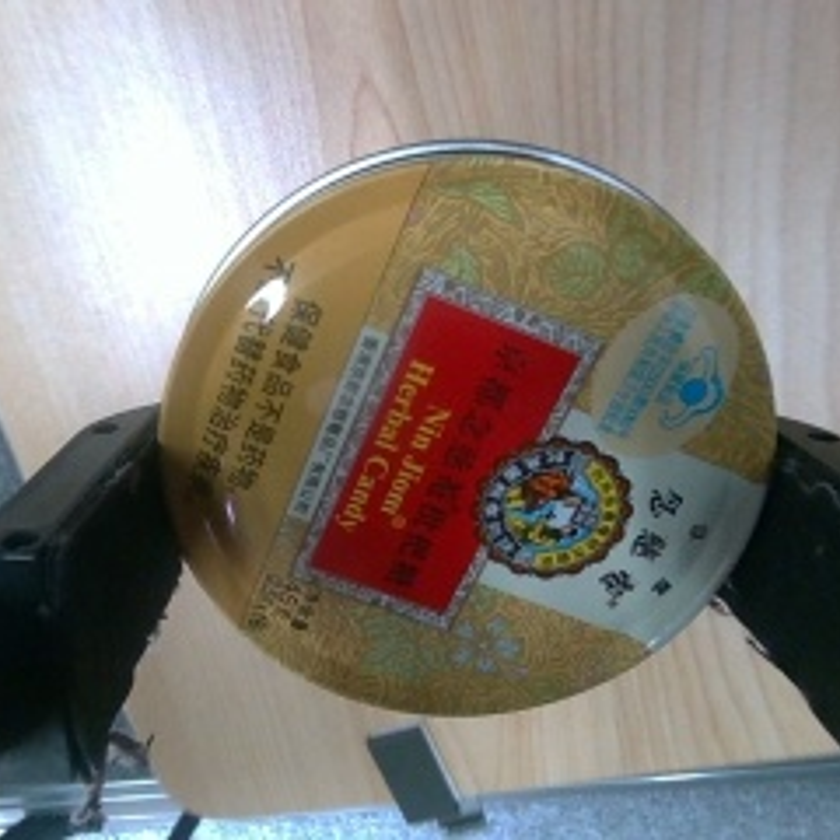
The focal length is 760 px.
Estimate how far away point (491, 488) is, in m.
0.083
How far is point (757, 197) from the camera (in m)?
0.194
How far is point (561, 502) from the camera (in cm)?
8.4
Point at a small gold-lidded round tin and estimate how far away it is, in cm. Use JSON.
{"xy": [470, 428], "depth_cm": 8.1}
